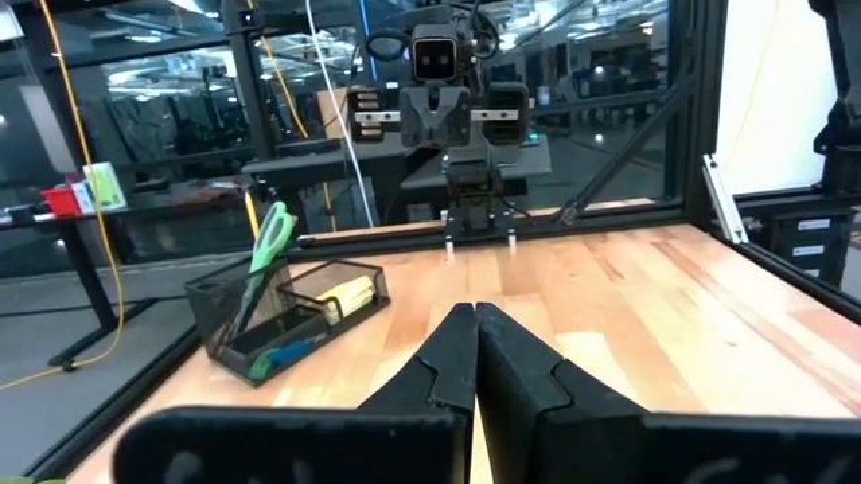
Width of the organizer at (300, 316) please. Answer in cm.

12cm

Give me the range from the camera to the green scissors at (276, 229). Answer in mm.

502mm

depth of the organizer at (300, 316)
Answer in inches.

21in

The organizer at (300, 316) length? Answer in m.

0.22m

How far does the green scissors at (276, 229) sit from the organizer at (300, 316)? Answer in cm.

11cm

